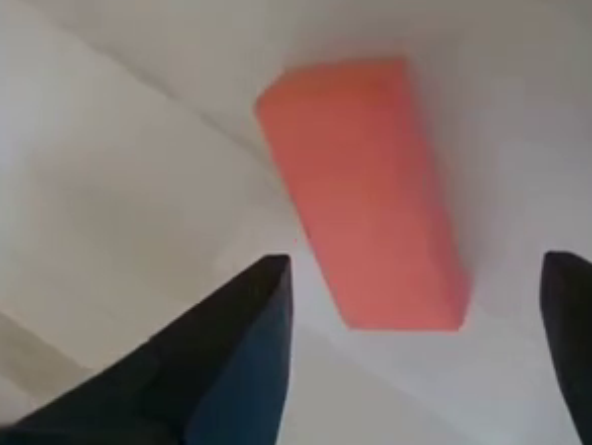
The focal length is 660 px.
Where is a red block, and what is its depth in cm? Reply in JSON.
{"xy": [366, 193], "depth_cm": 13.4}
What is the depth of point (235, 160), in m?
0.160
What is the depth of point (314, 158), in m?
0.134
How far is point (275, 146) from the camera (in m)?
0.136
